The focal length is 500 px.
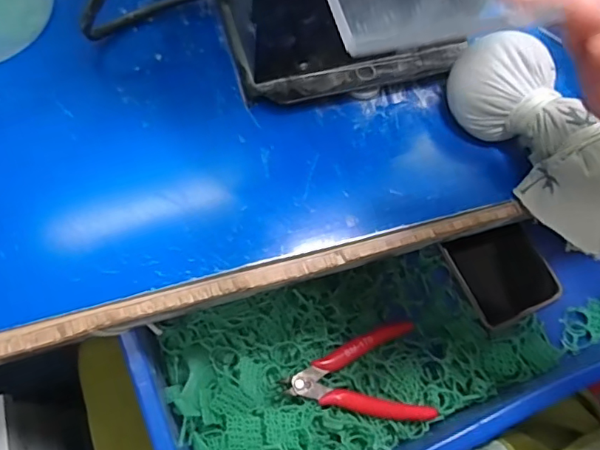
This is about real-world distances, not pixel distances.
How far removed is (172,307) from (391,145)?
0.17 metres

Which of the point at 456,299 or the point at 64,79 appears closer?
the point at 64,79

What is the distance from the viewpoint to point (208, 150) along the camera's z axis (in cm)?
32.1

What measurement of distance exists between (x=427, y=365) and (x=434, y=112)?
0.21m

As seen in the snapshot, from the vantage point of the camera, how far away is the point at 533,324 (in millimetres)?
452

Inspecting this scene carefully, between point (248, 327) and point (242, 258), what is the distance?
0.12 meters

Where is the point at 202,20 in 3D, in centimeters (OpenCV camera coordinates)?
(-7.2, -15.0, 36.1)

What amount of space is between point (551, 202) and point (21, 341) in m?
0.32

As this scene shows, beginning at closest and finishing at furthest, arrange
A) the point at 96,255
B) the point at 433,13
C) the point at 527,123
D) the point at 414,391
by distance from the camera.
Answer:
the point at 433,13
the point at 96,255
the point at 527,123
the point at 414,391

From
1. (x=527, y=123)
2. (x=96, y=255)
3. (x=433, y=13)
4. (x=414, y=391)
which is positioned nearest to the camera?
(x=433, y=13)

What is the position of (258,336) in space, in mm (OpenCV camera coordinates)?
(-34, 89, 403)

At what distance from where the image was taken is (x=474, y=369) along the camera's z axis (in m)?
0.43

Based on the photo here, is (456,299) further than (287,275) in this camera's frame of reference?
Yes

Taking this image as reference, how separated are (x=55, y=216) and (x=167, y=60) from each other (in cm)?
13.4

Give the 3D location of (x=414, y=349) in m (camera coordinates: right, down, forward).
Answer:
(0.094, 0.103, 0.433)

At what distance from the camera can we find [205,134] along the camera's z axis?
32.5 cm

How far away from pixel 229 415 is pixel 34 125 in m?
0.25

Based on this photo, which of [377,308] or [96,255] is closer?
[96,255]

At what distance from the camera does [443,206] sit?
326 millimetres

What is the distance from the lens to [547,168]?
1.033ft

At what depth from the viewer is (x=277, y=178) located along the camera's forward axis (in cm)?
32.0

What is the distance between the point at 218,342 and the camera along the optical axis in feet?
1.32

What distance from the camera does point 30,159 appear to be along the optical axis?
0.31 m
